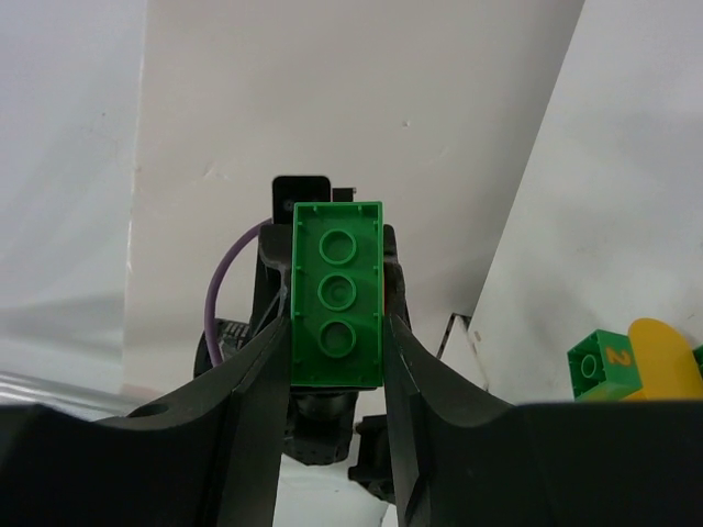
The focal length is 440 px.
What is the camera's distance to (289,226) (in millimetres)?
271

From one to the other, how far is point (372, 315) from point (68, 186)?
745mm

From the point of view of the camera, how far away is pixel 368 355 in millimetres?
143

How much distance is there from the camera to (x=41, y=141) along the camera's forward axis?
0.678m

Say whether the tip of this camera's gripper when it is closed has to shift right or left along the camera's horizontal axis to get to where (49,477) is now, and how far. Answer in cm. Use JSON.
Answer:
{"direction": "left", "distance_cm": 1.7}

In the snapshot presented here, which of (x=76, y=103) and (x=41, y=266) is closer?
(x=76, y=103)

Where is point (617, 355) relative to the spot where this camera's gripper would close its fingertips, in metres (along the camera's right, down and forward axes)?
(0.147, 0.028, 0.082)

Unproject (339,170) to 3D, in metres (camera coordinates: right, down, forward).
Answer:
(-0.020, -0.143, 0.647)

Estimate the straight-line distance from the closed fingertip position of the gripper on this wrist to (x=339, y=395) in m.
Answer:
0.186

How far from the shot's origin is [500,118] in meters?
0.623

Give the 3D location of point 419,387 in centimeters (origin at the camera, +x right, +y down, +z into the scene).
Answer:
(1.3, 2.3, 8.3)

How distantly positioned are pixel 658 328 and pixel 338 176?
1.578 ft

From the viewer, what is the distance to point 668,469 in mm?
30

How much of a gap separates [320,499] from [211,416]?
0.979m

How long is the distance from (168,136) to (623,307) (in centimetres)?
59.9

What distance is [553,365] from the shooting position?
0.405m

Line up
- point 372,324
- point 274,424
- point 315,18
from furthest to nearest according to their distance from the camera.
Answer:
point 315,18 > point 372,324 > point 274,424

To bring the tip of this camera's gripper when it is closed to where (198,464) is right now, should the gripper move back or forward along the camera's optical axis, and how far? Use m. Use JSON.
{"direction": "back", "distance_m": 0.098}

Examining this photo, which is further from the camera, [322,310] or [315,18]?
[315,18]

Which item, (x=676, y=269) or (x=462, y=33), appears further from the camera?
(x=462, y=33)

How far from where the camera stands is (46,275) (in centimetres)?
75.9

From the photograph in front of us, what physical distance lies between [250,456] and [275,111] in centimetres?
60.4

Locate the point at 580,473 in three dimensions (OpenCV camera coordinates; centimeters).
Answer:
(1.6, 1.4, 3.0)

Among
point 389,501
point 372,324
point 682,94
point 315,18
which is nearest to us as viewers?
point 372,324

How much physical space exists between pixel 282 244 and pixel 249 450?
0.185 metres

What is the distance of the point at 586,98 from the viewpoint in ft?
1.485

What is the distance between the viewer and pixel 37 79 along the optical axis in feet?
2.118
